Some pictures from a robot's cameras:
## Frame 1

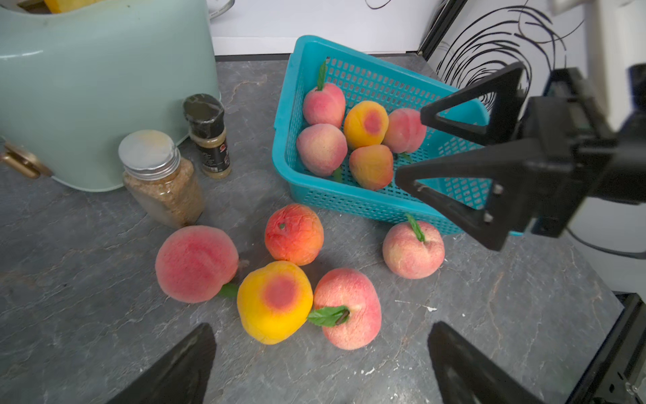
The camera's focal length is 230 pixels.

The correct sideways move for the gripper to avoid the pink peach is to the left.
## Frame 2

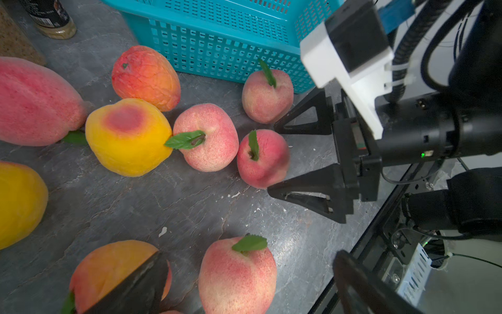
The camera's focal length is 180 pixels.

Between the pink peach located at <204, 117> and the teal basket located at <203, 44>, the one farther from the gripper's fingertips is the teal basket.
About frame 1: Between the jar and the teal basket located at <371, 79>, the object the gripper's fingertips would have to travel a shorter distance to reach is the jar.
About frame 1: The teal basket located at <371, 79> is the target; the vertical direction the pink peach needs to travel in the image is up.
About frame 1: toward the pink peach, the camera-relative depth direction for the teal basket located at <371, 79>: closer
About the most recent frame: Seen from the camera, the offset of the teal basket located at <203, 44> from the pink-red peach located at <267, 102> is 8 cm left, 6 cm up and 2 cm back.
